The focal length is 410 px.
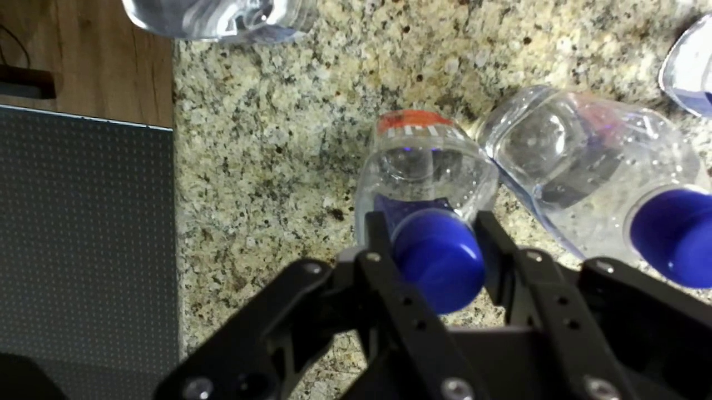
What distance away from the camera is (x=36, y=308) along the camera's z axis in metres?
1.44

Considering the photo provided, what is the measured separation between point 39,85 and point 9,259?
627mm

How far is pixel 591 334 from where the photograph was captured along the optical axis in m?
0.09

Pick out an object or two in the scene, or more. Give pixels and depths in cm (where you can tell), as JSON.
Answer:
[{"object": "small blue-capped clear plastic bottle", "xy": [428, 180]}, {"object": "blue screw cap", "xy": [441, 263], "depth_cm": 12.9}, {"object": "speckled beige granite counter", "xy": [267, 167], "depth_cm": 31.4}]

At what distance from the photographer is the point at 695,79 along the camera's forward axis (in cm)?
24.4

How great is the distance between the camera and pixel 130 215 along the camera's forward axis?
1295 mm

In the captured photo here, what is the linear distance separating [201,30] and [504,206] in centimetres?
24.7

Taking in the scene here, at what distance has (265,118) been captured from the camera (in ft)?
0.99

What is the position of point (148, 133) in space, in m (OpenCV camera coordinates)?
(-0.618, -0.199, 1.200)

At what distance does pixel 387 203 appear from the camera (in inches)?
6.51

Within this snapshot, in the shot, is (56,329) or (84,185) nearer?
(84,185)

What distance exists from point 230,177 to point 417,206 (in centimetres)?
20.3

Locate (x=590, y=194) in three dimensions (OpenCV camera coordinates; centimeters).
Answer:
(9.3, -0.3, 16.3)

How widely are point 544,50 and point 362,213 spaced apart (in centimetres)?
19.2

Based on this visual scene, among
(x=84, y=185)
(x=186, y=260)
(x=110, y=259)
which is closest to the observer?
(x=186, y=260)

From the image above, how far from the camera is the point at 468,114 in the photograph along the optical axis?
0.29m

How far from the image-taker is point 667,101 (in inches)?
11.21

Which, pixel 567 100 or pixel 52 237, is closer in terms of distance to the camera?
pixel 567 100
